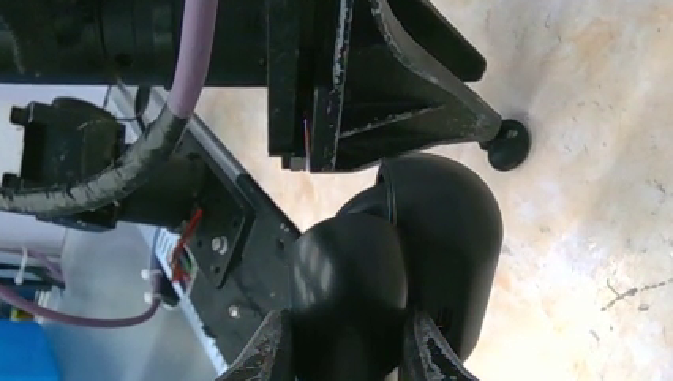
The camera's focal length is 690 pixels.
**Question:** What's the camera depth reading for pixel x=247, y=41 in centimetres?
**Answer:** 24.2 cm

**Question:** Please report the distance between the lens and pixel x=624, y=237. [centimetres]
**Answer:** 26.6 cm

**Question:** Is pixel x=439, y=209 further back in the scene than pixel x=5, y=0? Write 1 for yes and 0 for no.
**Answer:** 0

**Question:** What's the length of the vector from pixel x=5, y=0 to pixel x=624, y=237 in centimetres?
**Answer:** 23.1 cm

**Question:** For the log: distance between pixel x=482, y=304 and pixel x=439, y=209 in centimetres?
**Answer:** 2.6 cm

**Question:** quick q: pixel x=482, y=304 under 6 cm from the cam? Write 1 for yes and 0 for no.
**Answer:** 0

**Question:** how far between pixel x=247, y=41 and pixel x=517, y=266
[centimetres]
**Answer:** 15.7 cm

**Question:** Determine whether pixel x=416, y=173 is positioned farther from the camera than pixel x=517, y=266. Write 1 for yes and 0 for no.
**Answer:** 0

